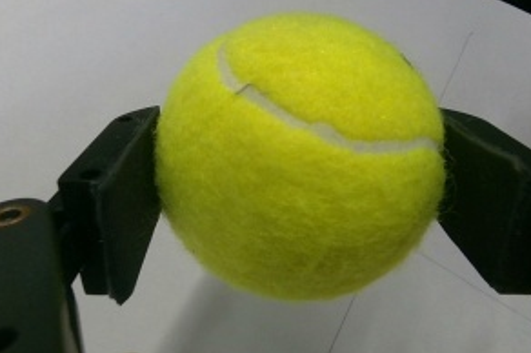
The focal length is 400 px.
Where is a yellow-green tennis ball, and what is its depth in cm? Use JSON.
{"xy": [299, 131], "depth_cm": 7.5}
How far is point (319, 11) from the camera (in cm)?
27.5
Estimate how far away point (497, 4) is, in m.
0.317
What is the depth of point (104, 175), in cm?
7.4
